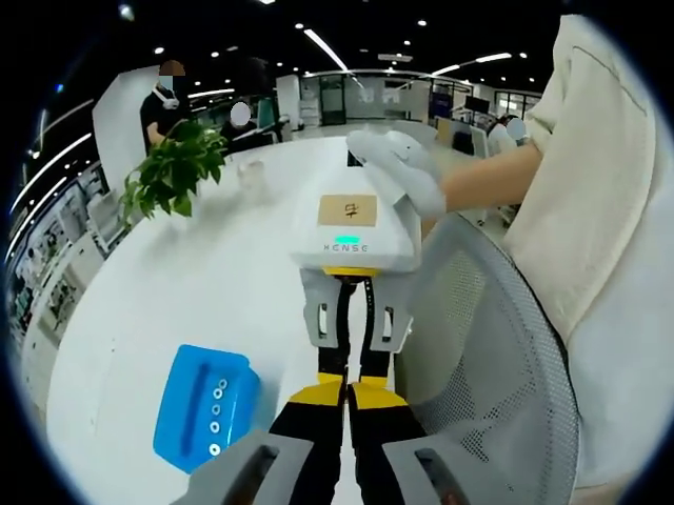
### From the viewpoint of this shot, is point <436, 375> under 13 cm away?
Nope.

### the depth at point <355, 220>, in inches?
3.5 in.

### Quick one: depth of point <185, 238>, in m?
0.529 m.

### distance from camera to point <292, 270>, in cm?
40.3 cm.

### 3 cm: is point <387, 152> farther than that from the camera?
Yep.

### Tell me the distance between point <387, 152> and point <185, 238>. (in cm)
68.0 cm.

